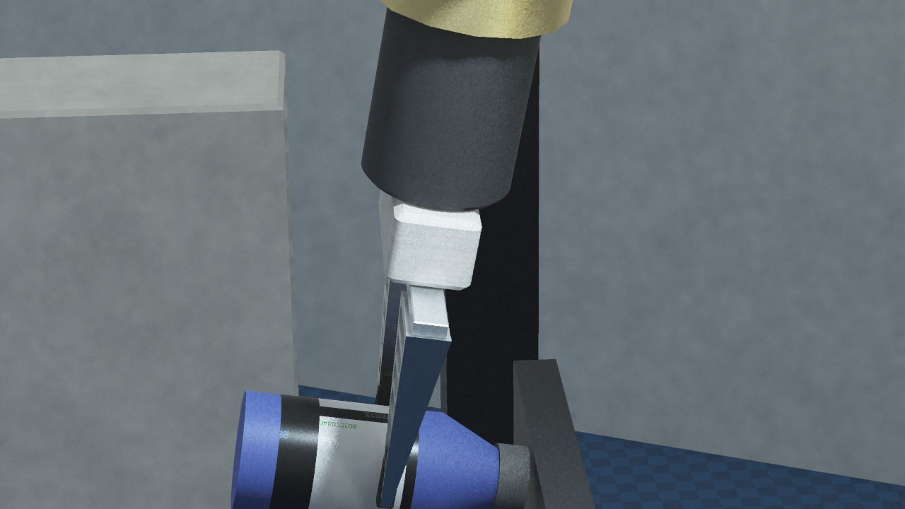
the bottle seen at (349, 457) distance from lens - 92 centimeters.
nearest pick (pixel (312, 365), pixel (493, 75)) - Pixel (493, 75).
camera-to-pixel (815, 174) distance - 279 centimeters.
